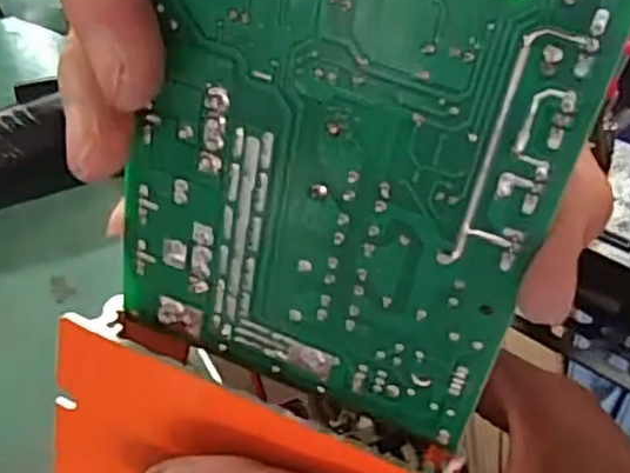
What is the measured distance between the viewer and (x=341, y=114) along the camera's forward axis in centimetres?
14.2

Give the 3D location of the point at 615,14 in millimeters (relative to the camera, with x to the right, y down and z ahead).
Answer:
(47, -35, 114)

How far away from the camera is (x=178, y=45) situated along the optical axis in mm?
147

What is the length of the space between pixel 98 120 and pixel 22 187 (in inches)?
11.16

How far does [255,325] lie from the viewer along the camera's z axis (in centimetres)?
18.2

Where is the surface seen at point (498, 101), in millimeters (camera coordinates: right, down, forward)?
(32, -24, 128)

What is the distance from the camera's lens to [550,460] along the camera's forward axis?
0.199 meters

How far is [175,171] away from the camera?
165 mm

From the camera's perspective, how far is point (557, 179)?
0.132 m

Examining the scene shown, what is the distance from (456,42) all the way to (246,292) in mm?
79

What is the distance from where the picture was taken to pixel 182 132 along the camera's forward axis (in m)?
0.158

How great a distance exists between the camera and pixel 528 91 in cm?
12.6

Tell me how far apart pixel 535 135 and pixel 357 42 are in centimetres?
3.5

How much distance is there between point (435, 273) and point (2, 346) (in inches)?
10.75

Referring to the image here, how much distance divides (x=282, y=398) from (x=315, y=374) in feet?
0.038

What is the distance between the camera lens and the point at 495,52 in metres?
0.124

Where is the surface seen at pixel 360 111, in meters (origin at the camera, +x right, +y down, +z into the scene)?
(0.009, -0.024, 0.140)
